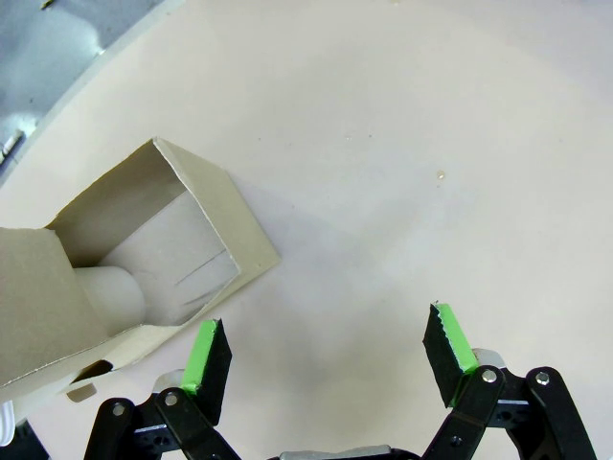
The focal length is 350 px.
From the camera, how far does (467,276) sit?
22.4 cm

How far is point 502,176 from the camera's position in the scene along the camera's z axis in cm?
22.4

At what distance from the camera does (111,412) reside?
0.269 feet

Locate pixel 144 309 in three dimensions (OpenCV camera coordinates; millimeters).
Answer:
(-130, 59, 253)

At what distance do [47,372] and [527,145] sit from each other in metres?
0.325

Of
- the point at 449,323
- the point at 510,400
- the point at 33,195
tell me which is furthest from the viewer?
the point at 33,195

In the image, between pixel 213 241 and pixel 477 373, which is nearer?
pixel 477 373

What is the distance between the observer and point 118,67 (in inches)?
10.89

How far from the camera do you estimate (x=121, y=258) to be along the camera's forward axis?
263 millimetres

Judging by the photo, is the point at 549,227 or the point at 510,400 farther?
the point at 549,227

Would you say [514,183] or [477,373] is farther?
[514,183]

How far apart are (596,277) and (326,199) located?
0.228 m

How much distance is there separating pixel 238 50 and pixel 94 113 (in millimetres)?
153

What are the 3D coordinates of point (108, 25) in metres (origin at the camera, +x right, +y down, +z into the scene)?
(-1.026, -1.089, 1.361)

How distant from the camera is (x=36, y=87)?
1428 millimetres

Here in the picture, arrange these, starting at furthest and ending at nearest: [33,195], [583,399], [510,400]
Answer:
[33,195], [583,399], [510,400]

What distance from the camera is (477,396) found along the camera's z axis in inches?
3.04

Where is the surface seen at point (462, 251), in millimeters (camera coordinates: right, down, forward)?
(109, 11, 226)

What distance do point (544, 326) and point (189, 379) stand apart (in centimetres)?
24.5

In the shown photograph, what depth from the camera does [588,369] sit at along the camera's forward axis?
7.98 inches

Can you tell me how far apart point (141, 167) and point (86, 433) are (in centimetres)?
28.3

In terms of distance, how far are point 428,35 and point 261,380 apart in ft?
0.980

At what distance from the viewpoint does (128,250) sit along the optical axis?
0.859 ft
